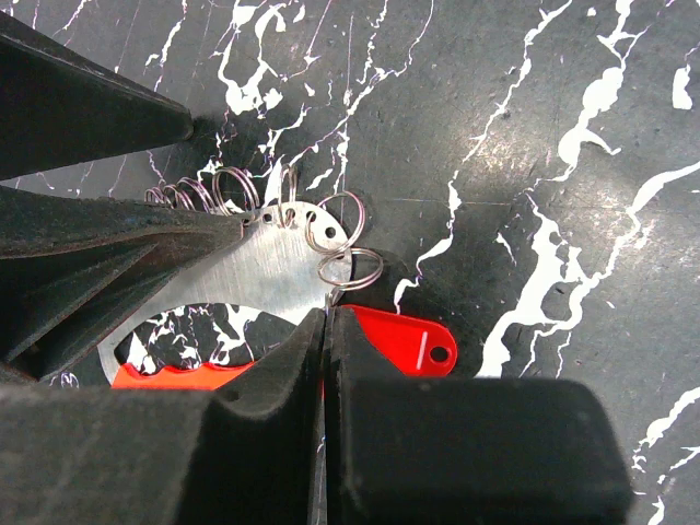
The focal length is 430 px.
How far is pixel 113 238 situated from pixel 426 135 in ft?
0.33

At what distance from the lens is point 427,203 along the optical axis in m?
0.15

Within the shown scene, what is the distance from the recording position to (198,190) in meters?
0.16

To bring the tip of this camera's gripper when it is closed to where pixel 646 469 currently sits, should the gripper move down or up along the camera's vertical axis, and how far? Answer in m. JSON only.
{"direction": "down", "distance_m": 0.047}

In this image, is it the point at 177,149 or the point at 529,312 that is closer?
the point at 529,312

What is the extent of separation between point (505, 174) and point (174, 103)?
0.405 ft

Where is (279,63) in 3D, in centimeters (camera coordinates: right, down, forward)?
(-2.6, -7.5, 15.8)

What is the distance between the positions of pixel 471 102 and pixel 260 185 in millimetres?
82

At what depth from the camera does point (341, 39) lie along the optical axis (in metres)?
0.15

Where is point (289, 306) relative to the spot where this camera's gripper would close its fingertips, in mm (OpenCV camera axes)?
(-16, -1, 20)

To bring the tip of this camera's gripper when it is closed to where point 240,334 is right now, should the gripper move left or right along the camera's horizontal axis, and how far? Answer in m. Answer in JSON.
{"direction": "left", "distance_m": 0.038}

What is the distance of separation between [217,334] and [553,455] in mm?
170

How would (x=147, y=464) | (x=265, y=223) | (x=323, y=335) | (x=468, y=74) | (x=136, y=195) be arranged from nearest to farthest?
(x=147, y=464) → (x=323, y=335) → (x=468, y=74) → (x=265, y=223) → (x=136, y=195)

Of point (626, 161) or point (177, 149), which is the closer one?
point (626, 161)

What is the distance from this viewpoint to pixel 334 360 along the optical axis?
0.10m

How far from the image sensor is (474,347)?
14.7 centimetres

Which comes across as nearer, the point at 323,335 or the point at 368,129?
the point at 323,335

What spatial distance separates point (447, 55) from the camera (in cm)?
13.8

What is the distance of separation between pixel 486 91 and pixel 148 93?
0.382ft

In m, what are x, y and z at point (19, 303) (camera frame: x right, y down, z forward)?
(-0.089, 0.010, 0.114)

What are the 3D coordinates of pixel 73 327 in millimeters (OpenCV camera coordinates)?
(-87, 19, 134)

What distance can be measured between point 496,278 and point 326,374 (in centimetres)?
7.7

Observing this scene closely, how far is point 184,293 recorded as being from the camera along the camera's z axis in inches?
7.27

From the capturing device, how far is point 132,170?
188 millimetres

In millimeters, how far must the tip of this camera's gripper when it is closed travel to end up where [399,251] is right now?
34

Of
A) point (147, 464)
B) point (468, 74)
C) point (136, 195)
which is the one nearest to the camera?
point (147, 464)

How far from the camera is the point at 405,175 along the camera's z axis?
0.485 ft
